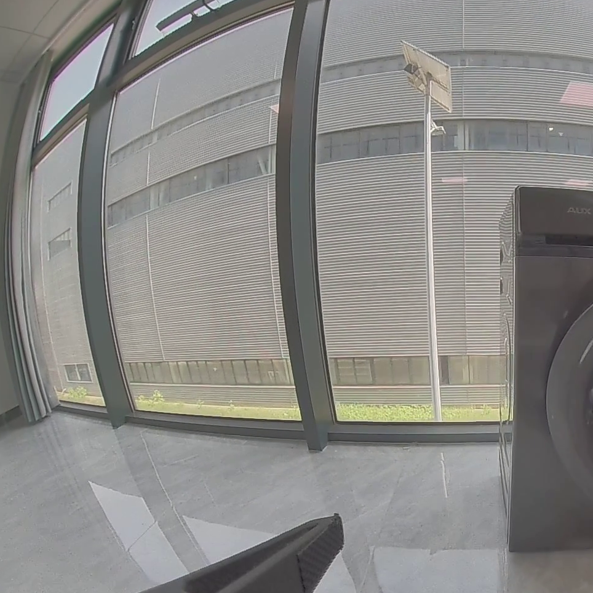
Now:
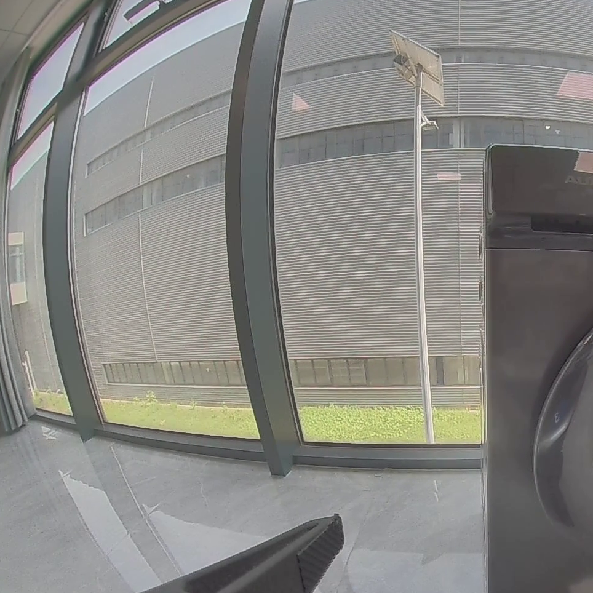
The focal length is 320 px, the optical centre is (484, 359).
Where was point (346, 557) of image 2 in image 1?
[384, 511]
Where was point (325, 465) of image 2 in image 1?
[357, 440]
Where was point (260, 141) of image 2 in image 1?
[305, 151]
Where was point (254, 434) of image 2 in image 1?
[291, 415]
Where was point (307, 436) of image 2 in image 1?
[340, 416]
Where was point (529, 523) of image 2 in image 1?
[543, 457]
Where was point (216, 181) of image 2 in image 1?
[261, 188]
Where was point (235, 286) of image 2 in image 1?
[284, 280]
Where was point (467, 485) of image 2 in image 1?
[484, 454]
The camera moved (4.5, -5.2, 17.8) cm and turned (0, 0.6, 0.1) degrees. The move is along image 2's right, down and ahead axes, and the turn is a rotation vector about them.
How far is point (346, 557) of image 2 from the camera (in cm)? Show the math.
In image 1: (384, 511)
Lens distortion: too large to triangulate
Estimated depth ≈ 69.7 cm
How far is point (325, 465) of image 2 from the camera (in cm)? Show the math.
In image 1: (357, 440)
Lens distortion: too large to triangulate
Estimated depth ≈ 107.0 cm
